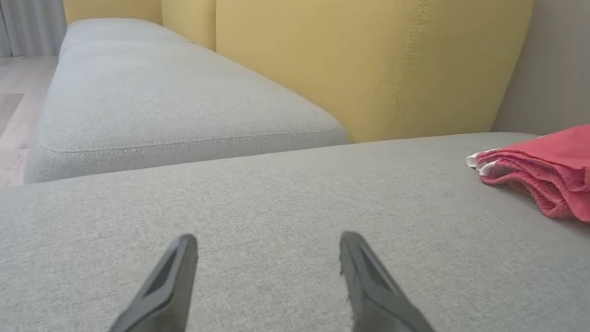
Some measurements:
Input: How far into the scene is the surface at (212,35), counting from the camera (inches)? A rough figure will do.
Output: Around 64 inches.
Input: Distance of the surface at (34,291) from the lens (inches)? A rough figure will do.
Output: Around 7 inches.
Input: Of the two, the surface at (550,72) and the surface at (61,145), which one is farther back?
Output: The surface at (550,72).
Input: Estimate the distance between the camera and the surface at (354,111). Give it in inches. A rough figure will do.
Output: Around 30 inches.
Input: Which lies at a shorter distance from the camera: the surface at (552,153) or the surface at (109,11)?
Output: The surface at (552,153).
